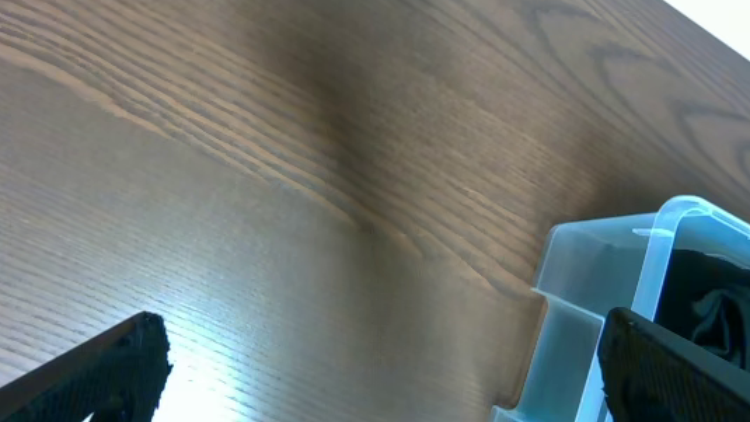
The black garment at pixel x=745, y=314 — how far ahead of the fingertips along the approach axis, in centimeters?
14.0
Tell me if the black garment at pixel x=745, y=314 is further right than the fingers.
Yep
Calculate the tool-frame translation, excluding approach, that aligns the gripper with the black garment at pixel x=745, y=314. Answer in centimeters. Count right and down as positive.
22.9, 12.7
